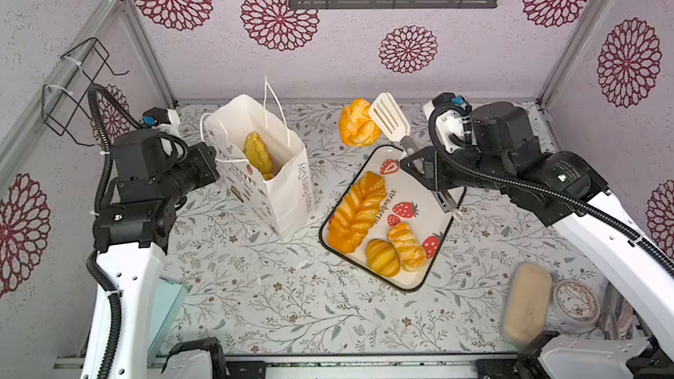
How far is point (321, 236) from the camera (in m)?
0.94
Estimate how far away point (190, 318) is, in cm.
83.8
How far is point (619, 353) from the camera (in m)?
0.51
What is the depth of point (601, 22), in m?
1.02
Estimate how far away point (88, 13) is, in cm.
89.2
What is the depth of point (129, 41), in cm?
106.0
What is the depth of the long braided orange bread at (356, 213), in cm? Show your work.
Opposite edges: (334, 252), (379, 174)
Real size ≈ 22.5 cm
Size in pixels = √((379 - 334)² + (252 - 174)²) = 90 px
Focal length ≈ 400 px
Depth = focal length × real size / size in pixels = 400 × 22.5 / 90 = 100.0 cm
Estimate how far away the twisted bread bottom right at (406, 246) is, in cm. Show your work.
Opposite edges: (395, 224), (418, 269)
Real size ≈ 11.2 cm
Size in pixels = √((418 - 395)² + (269 - 224)²) = 51 px
Depth = focal length × real size / size in pixels = 400 × 11.2 / 51 = 87.8 cm
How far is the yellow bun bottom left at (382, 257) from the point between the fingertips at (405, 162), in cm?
28.7
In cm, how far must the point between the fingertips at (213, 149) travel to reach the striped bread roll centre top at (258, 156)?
21.6
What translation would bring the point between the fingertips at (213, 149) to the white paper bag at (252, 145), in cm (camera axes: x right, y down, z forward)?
2.7, -0.5, 21.8
